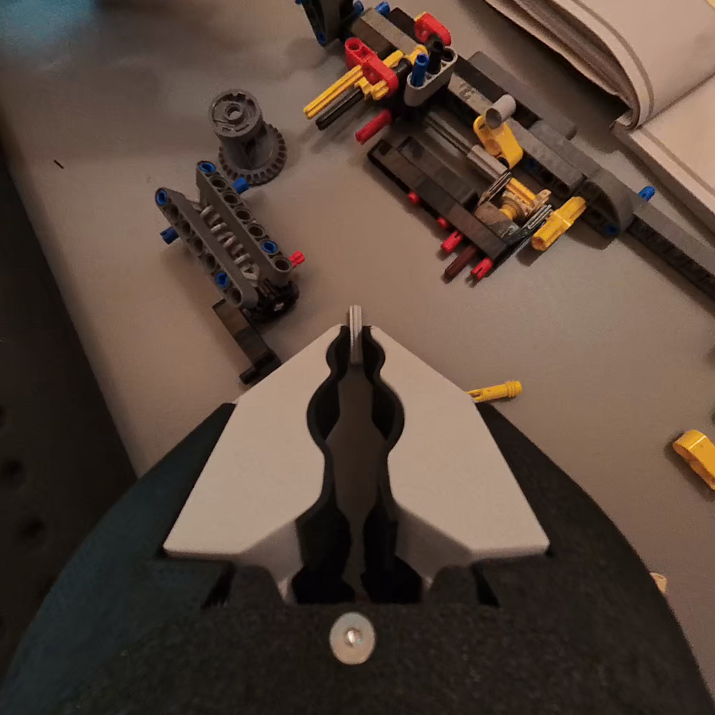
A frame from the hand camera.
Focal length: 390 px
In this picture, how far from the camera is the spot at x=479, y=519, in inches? roughly 2.7 in
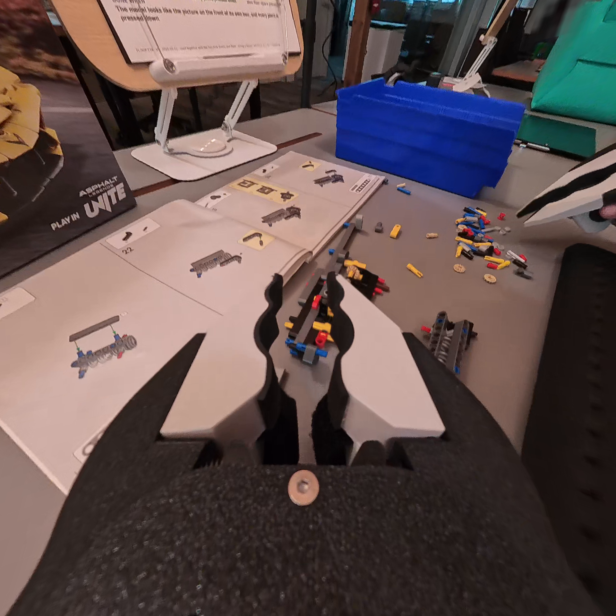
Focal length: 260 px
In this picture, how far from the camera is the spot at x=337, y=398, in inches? roughly 3.0 in
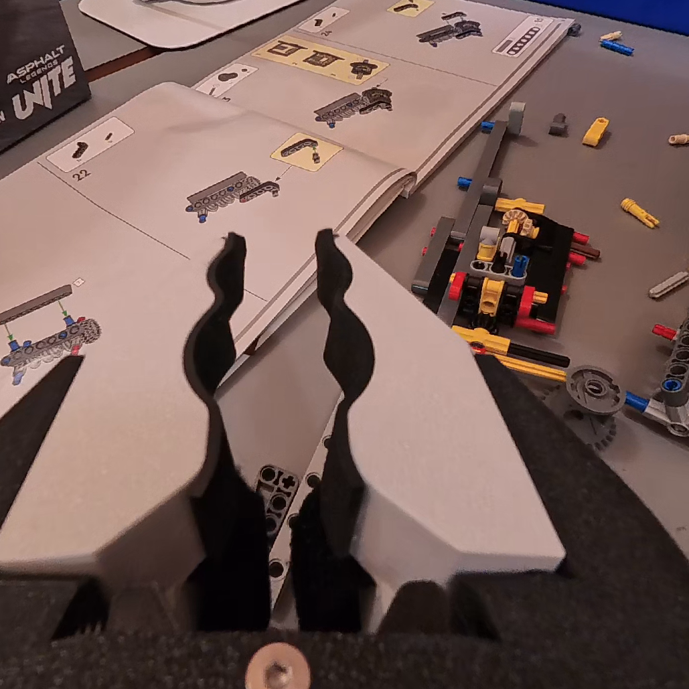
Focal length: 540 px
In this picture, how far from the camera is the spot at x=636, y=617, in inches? roughly 2.5 in
